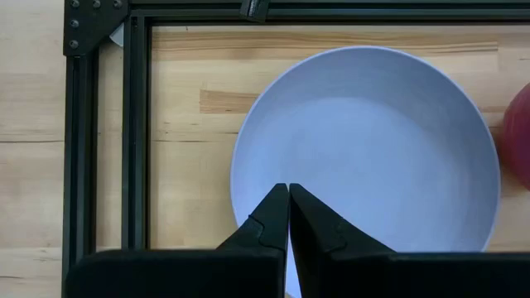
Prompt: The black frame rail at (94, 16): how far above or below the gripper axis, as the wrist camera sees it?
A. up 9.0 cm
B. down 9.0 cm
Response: A. up 9.0 cm

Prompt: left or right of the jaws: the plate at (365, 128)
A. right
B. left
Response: A. right

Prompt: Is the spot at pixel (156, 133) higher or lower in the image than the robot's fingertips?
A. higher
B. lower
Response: A. higher

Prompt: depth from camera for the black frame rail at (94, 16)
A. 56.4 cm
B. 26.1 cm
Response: B. 26.1 cm

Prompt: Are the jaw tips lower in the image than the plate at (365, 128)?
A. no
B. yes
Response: B. yes

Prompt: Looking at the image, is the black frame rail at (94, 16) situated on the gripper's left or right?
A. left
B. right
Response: A. left

